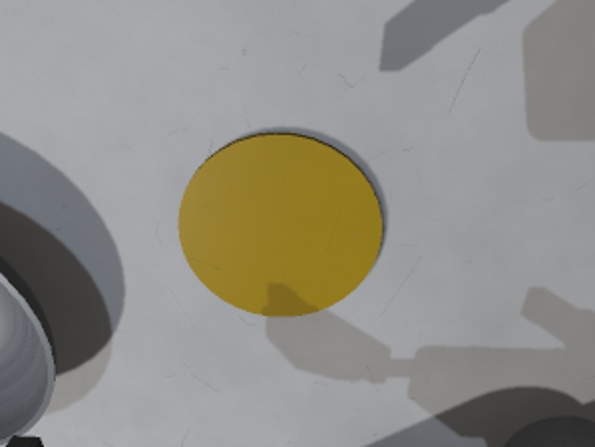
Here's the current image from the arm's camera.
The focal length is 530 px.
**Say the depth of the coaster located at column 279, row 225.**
240mm.

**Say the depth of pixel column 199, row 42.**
211mm.

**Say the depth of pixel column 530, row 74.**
215mm.

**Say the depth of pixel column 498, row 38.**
209mm.

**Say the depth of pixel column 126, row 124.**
225mm.

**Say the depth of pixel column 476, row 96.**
219mm.

